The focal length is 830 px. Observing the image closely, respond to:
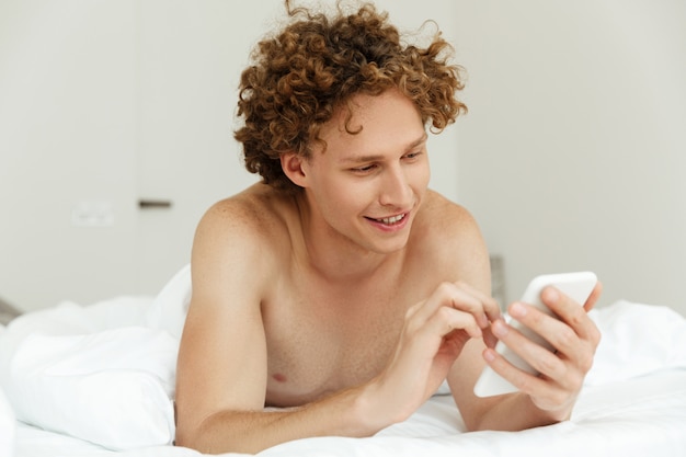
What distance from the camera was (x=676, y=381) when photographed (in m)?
1.62

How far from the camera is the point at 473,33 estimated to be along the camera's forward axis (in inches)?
173

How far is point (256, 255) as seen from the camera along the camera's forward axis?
1.51 meters

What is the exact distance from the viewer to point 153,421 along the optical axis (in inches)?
50.6

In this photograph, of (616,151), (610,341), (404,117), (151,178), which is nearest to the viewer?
(404,117)

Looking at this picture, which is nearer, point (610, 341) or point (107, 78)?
point (610, 341)

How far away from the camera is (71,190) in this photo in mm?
3820

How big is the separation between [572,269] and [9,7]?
9.25ft

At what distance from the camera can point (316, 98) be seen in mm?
1477

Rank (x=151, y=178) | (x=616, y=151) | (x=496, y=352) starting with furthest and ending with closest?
(x=151, y=178), (x=616, y=151), (x=496, y=352)

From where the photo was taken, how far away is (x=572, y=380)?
3.51 ft

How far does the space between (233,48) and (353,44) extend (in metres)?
2.70

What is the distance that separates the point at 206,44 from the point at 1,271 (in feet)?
4.69

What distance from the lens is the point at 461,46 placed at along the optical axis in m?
4.52

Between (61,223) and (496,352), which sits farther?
(61,223)

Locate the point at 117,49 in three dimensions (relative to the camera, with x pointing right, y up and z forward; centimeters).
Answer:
(-104, 83, 384)

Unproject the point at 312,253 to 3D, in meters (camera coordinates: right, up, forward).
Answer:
(-0.06, -0.05, 1.67)

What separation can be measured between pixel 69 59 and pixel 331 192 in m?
2.72

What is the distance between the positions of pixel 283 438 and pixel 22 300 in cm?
287

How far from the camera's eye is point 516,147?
401cm

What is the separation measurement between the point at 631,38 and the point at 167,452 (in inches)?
106

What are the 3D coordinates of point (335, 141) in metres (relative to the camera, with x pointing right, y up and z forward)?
(-0.01, 0.15, 1.46)

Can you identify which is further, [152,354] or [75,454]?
[152,354]
